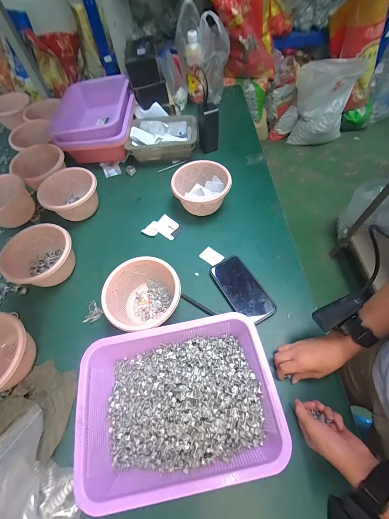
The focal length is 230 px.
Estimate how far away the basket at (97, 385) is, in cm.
39.1
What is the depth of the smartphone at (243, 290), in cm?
52.7
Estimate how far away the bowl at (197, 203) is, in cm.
62.6
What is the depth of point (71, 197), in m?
0.604
